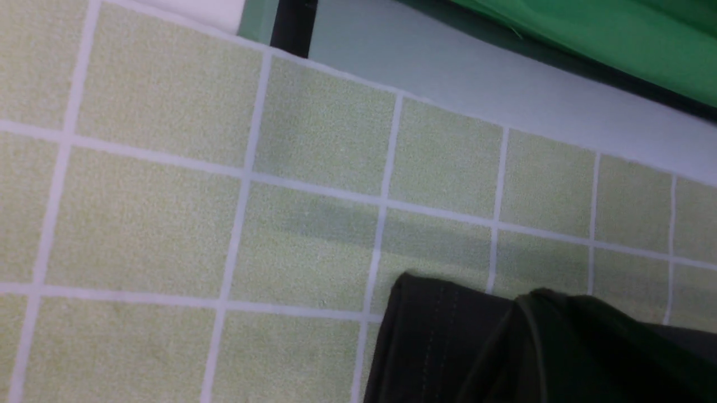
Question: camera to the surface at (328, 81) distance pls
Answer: Approximately 7 inches

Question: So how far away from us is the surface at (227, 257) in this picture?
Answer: Approximately 6 inches

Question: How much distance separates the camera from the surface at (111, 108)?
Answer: Approximately 6 inches

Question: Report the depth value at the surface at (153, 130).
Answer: Approximately 6 inches

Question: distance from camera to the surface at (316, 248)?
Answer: Approximately 6 inches

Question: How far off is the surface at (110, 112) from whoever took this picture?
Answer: Approximately 6 inches

